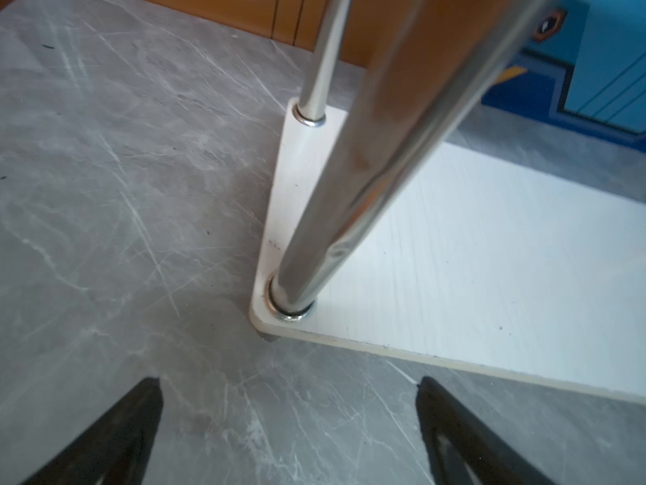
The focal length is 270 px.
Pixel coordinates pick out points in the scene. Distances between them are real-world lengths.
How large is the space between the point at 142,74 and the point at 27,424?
321mm

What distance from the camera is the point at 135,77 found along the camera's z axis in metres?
0.281

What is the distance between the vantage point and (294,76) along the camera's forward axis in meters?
0.379

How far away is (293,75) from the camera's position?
0.380 m

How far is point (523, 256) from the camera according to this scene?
0.836ft

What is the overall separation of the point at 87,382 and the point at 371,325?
7.13 inches

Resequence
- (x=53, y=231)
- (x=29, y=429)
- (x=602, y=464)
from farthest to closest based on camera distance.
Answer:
(x=602, y=464) → (x=53, y=231) → (x=29, y=429)

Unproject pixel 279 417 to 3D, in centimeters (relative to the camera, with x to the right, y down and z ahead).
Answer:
(-3.1, 11.0, 18.3)

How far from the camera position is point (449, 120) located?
6.8cm

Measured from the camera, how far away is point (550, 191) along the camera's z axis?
0.311 m

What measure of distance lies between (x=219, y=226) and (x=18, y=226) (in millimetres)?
146

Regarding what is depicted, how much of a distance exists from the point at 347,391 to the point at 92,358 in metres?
0.176

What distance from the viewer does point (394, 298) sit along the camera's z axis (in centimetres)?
19.5

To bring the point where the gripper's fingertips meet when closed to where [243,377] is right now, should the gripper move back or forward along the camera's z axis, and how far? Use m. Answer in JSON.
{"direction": "forward", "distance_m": 0.092}

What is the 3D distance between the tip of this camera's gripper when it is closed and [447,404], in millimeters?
49

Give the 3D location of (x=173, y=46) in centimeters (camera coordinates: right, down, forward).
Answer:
(-19.6, -23.9, 32.8)

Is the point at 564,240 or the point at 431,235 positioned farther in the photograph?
the point at 564,240

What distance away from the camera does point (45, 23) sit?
27.4 centimetres

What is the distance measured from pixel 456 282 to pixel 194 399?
0.201 metres

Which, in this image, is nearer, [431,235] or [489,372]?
[489,372]

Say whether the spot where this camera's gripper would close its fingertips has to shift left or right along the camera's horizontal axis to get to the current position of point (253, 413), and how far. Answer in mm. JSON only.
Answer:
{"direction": "left", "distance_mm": 34}

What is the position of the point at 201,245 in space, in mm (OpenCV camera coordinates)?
(-104, 2, 219)

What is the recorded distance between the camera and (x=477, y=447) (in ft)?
0.236

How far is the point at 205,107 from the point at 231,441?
0.991ft

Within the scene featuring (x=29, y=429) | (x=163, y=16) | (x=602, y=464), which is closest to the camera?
(x=29, y=429)

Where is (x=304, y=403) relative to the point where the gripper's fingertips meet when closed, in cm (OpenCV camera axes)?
(-0.1, 5.7, 9.9)
